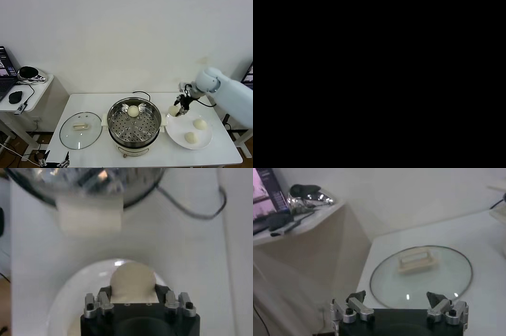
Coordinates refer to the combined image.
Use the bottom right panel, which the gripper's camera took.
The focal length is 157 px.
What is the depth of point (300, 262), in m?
0.88
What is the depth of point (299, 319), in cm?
115.5
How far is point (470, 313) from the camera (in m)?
0.30
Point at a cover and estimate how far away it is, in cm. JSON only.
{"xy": [420, 277], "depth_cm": 42.6}
